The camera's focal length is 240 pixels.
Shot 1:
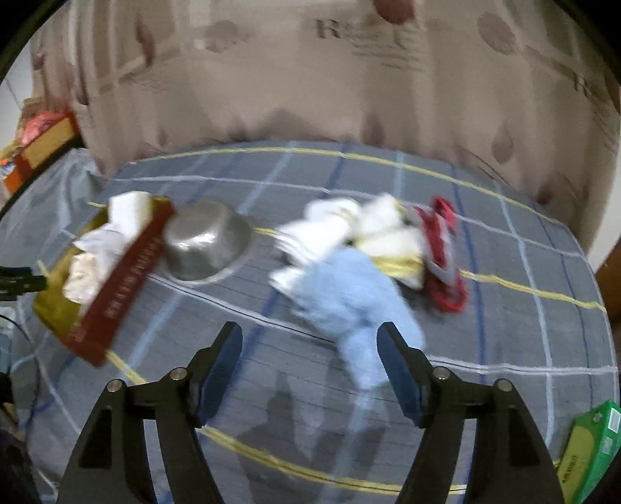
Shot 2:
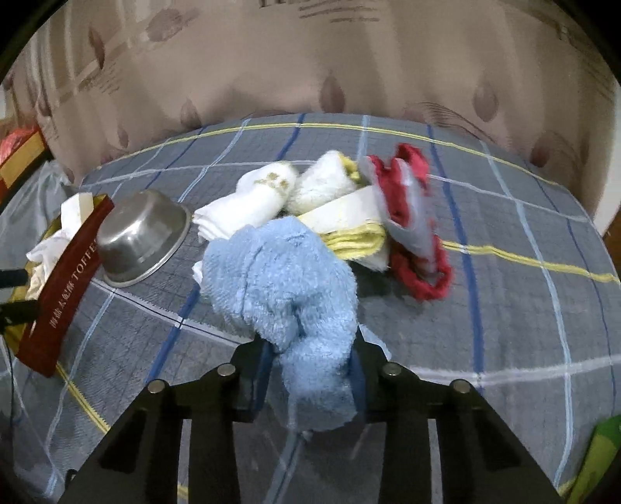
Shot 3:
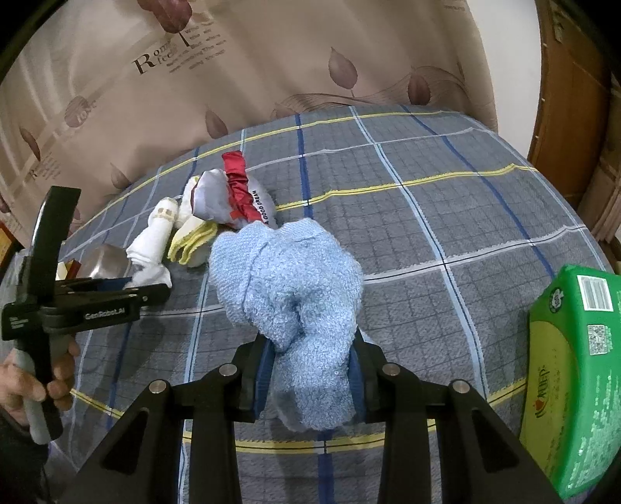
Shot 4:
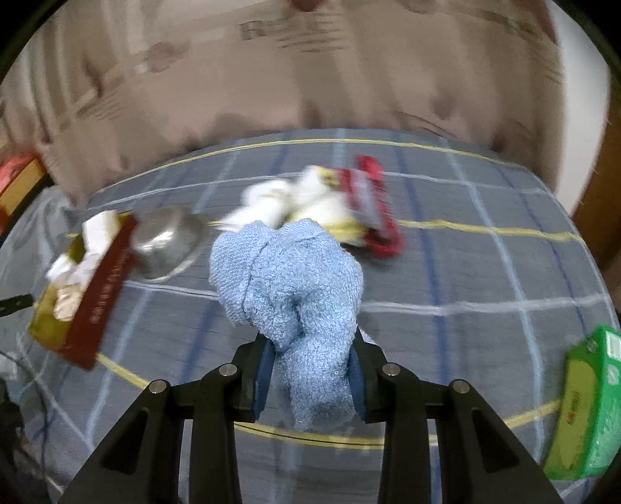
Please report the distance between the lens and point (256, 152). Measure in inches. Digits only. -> 16.4
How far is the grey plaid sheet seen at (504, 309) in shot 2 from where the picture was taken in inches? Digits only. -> 5.2
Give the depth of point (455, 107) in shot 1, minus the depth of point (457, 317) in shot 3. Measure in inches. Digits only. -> 6.3
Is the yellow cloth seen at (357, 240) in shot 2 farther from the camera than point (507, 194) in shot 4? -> No.
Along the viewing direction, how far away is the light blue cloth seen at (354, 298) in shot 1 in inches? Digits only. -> 5.8
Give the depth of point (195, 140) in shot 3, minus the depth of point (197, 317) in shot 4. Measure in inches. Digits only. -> 8.0
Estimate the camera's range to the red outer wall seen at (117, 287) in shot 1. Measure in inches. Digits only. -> 7.7
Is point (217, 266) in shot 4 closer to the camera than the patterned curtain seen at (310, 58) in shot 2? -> Yes.
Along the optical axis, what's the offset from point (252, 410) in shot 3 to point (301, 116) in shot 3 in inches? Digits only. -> 12.9
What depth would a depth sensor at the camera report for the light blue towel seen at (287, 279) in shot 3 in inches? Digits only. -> 3.8
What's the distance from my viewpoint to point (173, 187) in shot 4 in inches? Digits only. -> 15.8
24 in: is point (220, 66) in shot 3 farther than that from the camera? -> No.
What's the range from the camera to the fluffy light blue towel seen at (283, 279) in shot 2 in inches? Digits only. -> 3.8
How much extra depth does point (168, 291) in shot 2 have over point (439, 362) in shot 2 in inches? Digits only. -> 2.0
